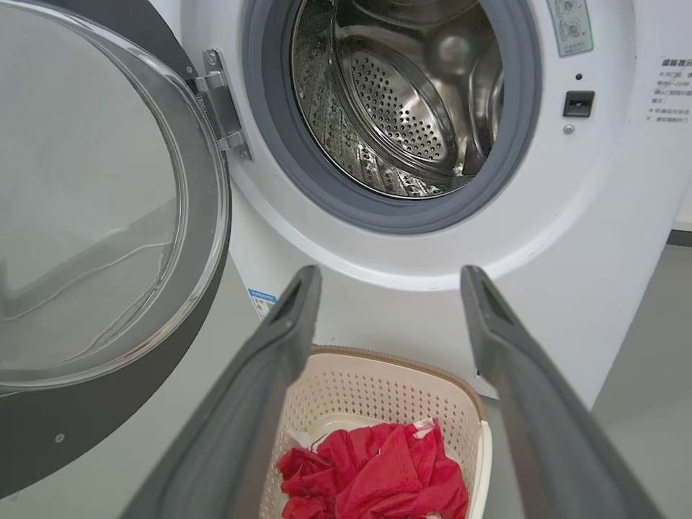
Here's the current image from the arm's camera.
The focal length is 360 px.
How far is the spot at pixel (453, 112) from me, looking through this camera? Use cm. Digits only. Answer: 70.4
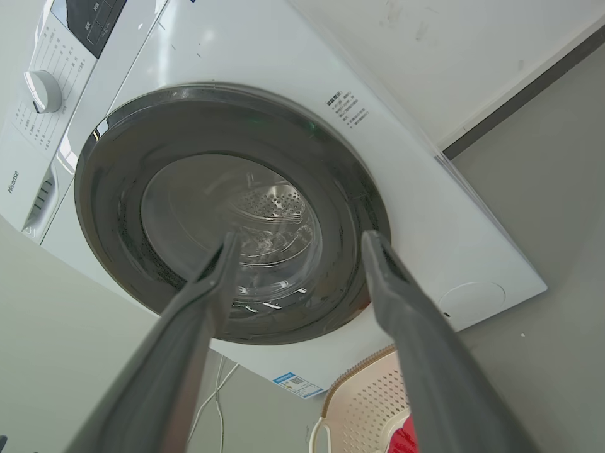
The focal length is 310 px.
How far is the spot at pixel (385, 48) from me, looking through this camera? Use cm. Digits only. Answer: 85.4
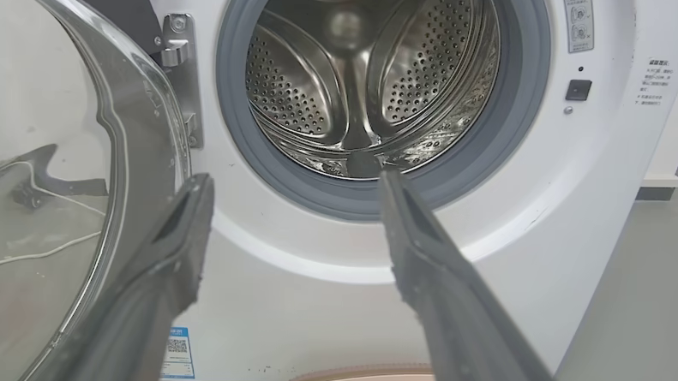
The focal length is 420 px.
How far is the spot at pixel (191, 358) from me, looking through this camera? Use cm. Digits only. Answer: 59.7
